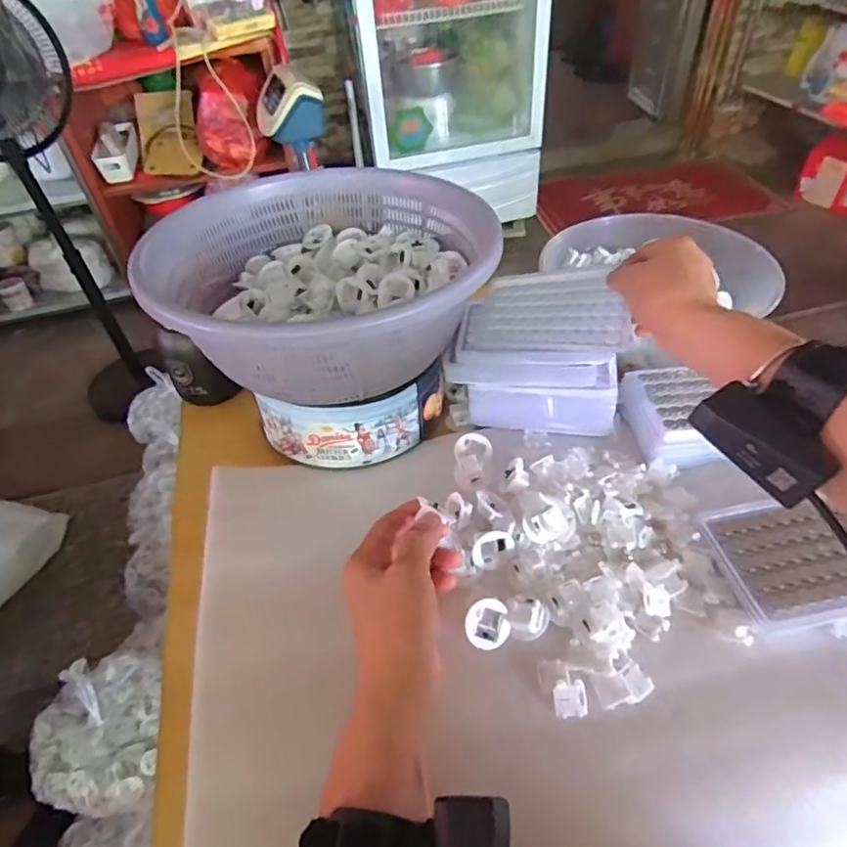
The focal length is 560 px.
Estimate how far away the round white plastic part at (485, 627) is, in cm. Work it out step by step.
Opposite edges: (487, 598), (487, 650)
True size ≈ 3.6 cm
Size in pixels = 650 - 598 = 52 px
Depth = focal length · true size / size in pixels = 560 · 3.6 / 52 = 38.8 cm
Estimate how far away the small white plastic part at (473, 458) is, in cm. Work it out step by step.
Opposite edges: (473, 432), (473, 490)
True size ≈ 5.1 cm
Size in pixels = 490 - 432 = 58 px
Depth = focal length · true size / size in pixels = 560 · 5.1 / 58 = 49.2 cm
